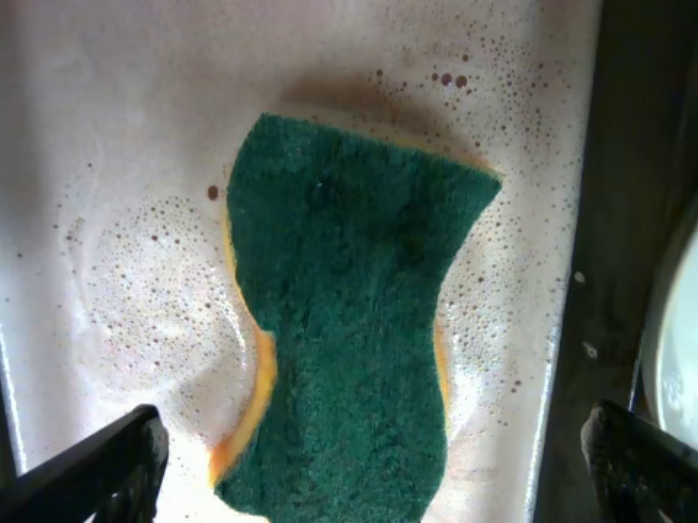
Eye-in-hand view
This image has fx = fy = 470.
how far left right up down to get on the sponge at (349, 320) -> 7 millimeters to the left; 5 millimeters up
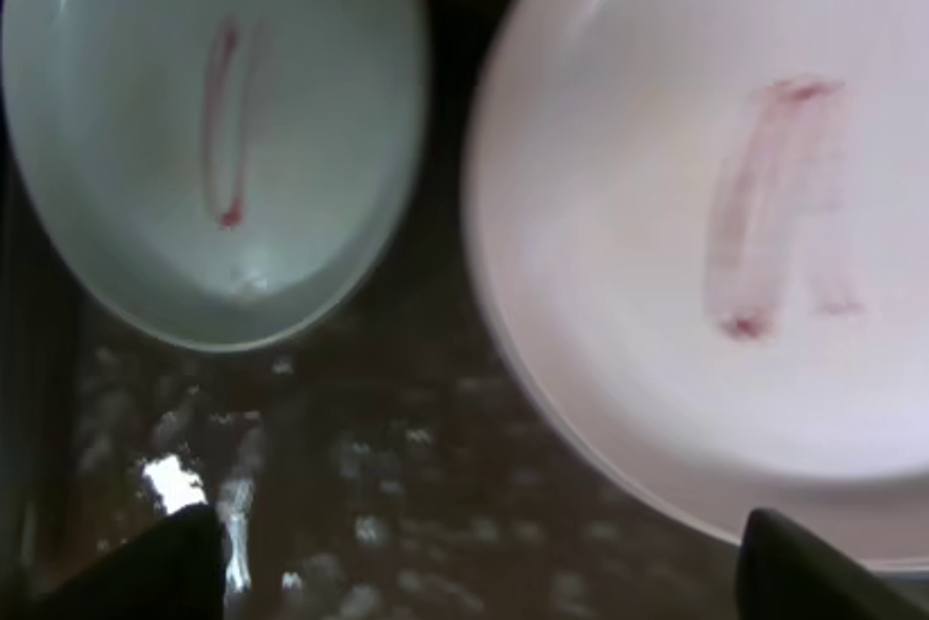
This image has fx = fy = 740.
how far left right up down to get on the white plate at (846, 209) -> 94 millimeters to the right; 8 millimeters up
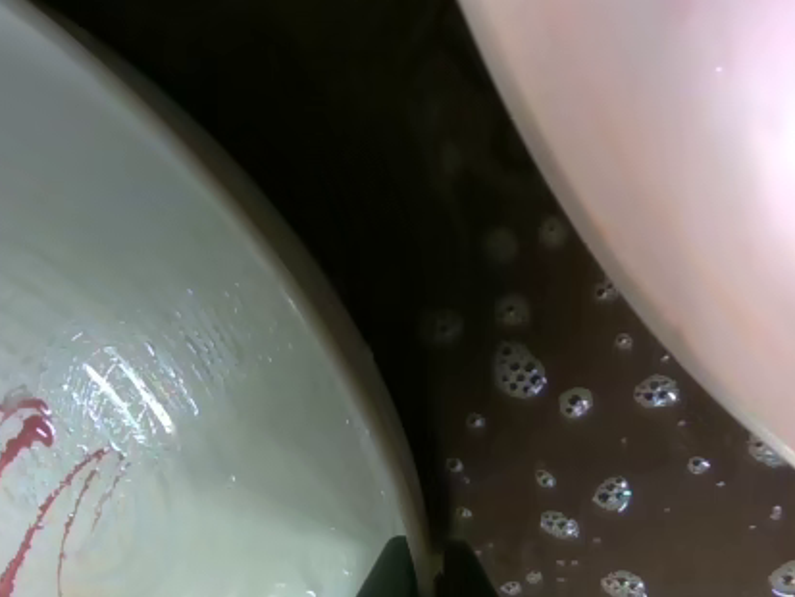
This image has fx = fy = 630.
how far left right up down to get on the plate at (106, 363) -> 53 millimeters to the left; 25 millimeters up
